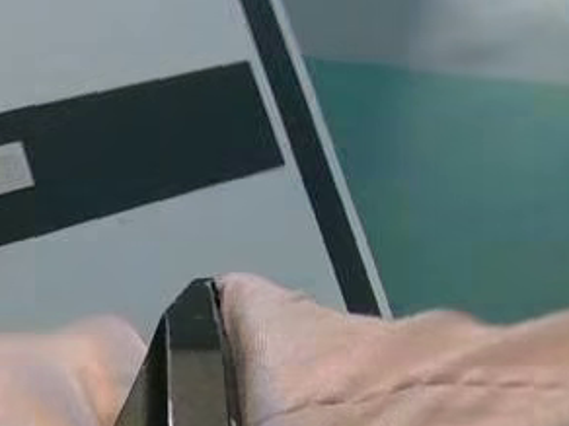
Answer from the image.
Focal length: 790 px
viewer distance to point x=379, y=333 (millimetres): 90
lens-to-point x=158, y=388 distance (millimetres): 80
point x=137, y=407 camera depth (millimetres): 78
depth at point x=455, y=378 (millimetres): 82
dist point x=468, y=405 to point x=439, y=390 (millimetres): 3
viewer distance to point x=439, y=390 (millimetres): 81
